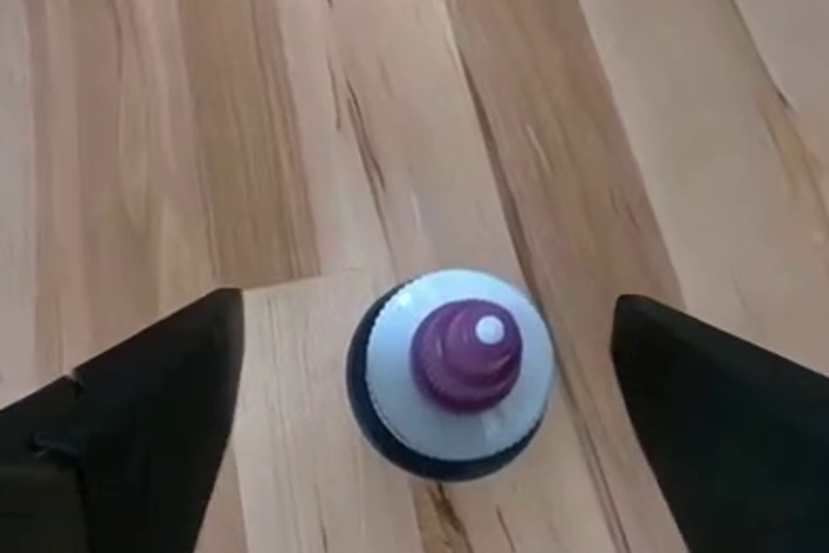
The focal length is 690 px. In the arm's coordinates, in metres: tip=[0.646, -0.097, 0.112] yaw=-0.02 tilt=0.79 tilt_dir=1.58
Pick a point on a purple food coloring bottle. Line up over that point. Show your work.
Purple food coloring bottle: at (452, 378)
Where the gripper would land: (444, 328)
Gap right in the image: about 0.000 m
Gap up in the image: about -0.011 m
Image right, in the arm's axes = (cos(yaw), sin(yaw)) = (cos(-0.02), sin(-0.02)) = (1.000, -0.020)
Image up, in the arm's axes = (-sin(yaw), cos(yaw)) = (0.020, 1.000)
Move = gap right * image right + gap up * image up = 0.000 * (1.000, -0.020) + (-0.011) * (0.020, 1.000) = (0.000, -0.011) m
Goal = tip + move = (0.646, -0.097) + (0.000, -0.011) = (0.646, -0.108) m
Distance to move = sqrt(0.000^2 + (-0.011)^2) = 0.011 m
Lined up before moving (within 0.02 m)? 0.011 < 0.02, so yes
